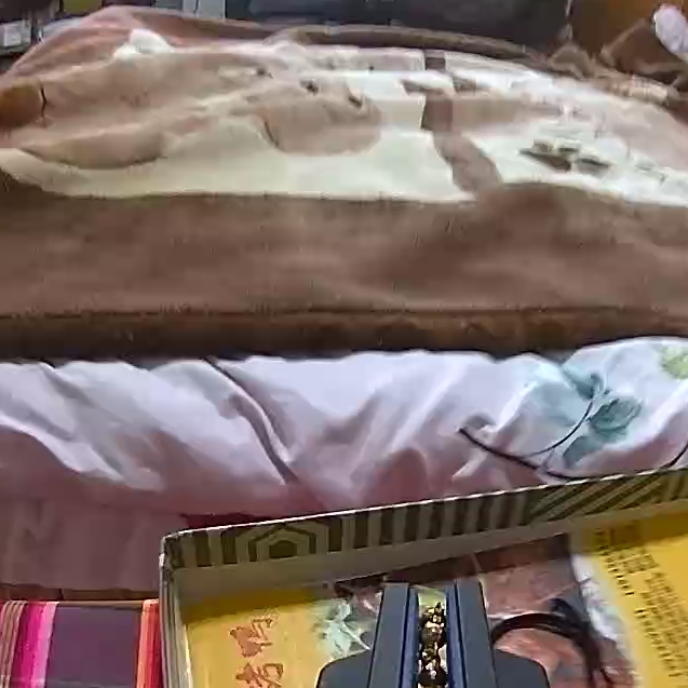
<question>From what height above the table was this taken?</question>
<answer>22.0 centimetres</answer>
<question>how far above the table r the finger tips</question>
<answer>10.9 centimetres</answer>
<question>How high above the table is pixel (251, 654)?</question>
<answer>0.0 centimetres</answer>
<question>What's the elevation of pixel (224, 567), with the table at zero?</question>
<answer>1.6 centimetres</answer>
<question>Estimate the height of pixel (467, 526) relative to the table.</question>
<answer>1.8 centimetres</answer>
